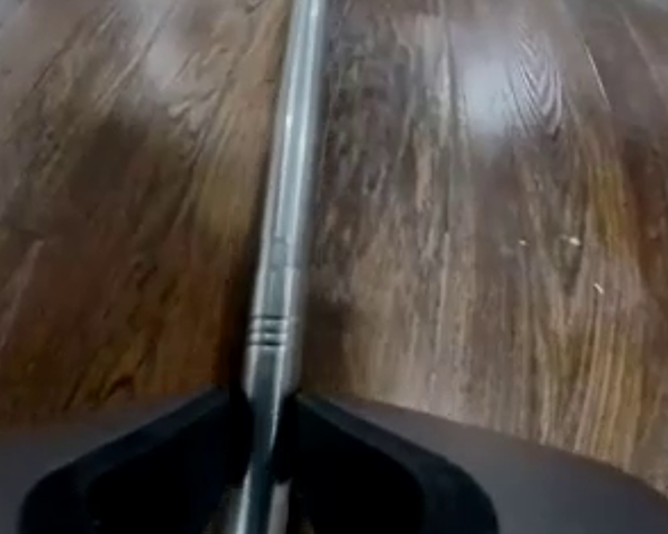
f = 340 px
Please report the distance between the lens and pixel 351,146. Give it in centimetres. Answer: 13.1 centimetres.
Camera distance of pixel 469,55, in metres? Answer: 0.144 metres.
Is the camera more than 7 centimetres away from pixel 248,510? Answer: Yes.
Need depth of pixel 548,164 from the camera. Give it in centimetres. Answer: 12.9 centimetres.
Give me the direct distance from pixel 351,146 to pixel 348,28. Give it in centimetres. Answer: 7.0 centimetres.
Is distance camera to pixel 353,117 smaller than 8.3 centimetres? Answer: No.
